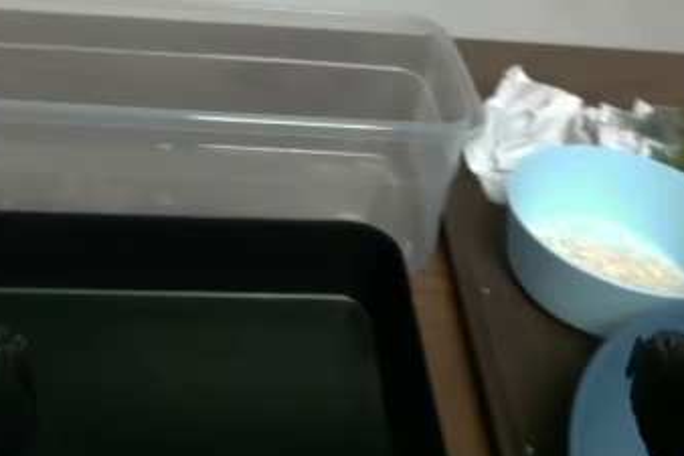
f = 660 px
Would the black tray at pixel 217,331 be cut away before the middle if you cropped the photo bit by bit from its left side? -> yes
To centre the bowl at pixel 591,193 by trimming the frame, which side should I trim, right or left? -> left
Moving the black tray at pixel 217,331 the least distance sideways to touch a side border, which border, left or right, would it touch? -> left
